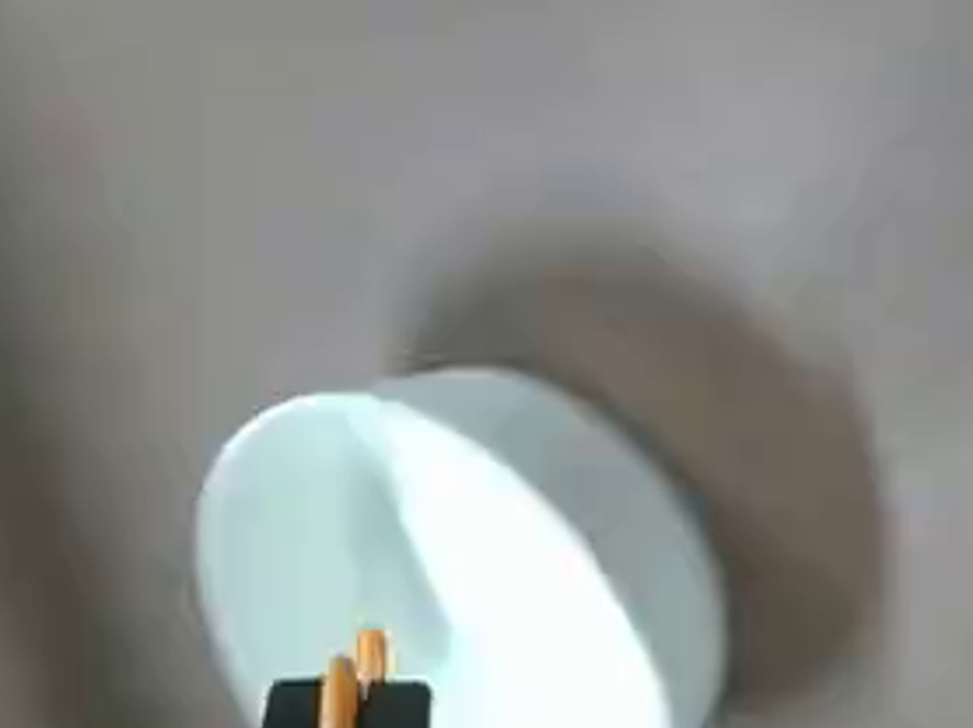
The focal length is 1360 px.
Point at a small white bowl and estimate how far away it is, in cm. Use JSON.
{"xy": [470, 512], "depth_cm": 27.4}
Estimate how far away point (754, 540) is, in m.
0.26
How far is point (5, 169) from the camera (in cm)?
36.8
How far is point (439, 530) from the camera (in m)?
0.28
